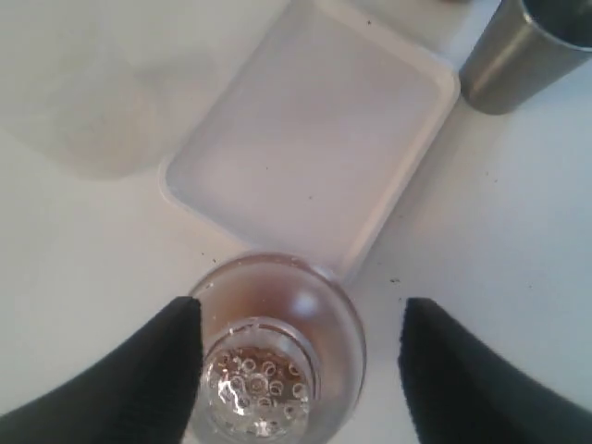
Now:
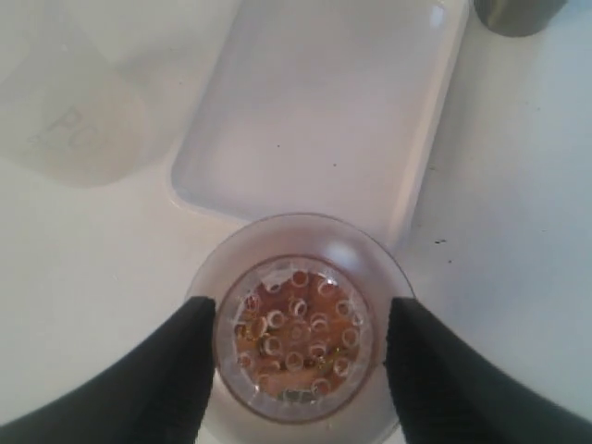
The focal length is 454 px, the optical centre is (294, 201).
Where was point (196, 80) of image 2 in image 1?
[206, 96]
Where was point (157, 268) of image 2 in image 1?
[140, 260]
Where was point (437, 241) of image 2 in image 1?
[392, 280]
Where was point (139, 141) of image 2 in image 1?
[145, 142]
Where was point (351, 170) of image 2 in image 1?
[329, 204]
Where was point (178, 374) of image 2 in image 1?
on the gripper
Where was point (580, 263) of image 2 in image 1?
[507, 319]
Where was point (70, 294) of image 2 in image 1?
[56, 270]
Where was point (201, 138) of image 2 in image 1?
[201, 149]
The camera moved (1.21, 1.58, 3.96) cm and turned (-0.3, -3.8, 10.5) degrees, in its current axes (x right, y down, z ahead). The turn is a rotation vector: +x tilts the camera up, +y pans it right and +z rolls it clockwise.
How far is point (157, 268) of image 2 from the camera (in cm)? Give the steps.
Match in image 1: (140, 260)
Lens distortion: small
Corrected for the turn = (140, 260) rotated by (0.3, 3.8, -10.5) degrees = (186, 280)
Disparity in x = 186 - 157 = 29 px
Pixels from centre = 186 - 294 = -108 px
Depth = (focal length * move right - pixels from centre * move ahead) / disparity = (454 * 1.21 - (-108) * 3.96) / 29 = (549.34 - (-427.68)) / 29 = 977.02 / 29 = 33.7 cm
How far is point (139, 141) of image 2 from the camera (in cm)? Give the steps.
Match in image 1: (145, 142)
Lens distortion: small
Corrected for the turn = (145, 142) rotated by (0.3, 3.8, -10.5) degrees = (169, 166)
Disparity in x = 169 - 139 = 30 px
Pixels from centre = 169 - 294 = -125 px
Depth = (focal length * move right - pixels from centre * move ahead) / disparity = (454 * 1.21 - (-125) * 3.96) / 30 = (549.34 - (-495)) / 30 = 1044.34 / 30 = 34.8 cm
